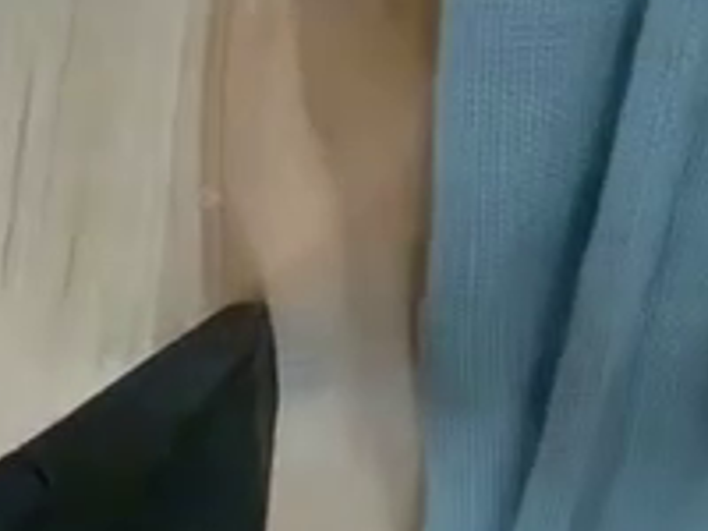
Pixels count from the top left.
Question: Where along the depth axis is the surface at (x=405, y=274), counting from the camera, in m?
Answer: 0.109 m.

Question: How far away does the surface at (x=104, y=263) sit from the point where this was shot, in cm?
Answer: 10.3 cm.

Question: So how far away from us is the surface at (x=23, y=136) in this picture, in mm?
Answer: 96 mm.

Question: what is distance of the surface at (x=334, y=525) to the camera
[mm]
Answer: 120 mm.

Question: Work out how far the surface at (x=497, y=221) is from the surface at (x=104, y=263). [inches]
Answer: 1.4 in.

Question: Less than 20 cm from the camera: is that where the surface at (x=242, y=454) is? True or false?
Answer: True.

